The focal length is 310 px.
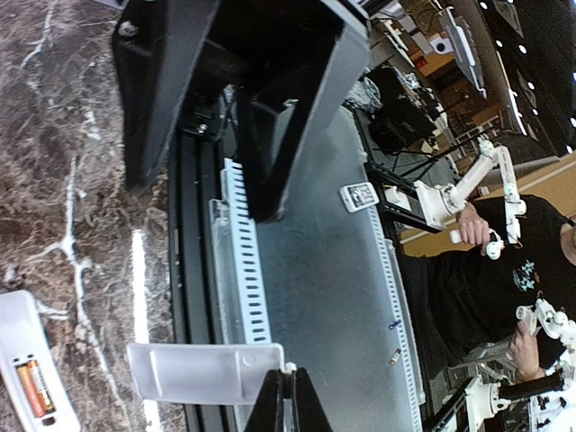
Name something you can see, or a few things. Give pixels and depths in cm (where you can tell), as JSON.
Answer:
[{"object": "slotted white cable duct", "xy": [244, 261]}, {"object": "translucent white battery cover", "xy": [202, 371], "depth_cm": 9.4}, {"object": "metal bench", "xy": [324, 271], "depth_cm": 48.8}]

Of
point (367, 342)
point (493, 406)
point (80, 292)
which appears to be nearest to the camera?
point (80, 292)

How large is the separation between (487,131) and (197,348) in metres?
5.49

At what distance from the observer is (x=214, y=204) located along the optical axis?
1.281ft

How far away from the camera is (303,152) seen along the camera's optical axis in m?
0.10

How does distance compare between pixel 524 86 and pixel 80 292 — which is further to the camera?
pixel 524 86

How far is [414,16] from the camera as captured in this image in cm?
57.1

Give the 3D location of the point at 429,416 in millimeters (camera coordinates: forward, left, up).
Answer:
(549, -342, -456)

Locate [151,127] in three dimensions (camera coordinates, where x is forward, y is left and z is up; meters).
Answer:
(0.069, 0.032, 0.022)

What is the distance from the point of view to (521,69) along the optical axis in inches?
141.22

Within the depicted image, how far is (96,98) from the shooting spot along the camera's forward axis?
0.32 meters

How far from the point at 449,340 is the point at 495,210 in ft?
1.41

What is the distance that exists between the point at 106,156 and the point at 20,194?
111 mm

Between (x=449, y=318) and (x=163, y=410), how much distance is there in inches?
33.27

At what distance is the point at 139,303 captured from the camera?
0.28m

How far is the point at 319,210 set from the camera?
546 millimetres

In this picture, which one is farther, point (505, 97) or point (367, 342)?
point (505, 97)

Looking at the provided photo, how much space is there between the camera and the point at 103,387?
21.9cm
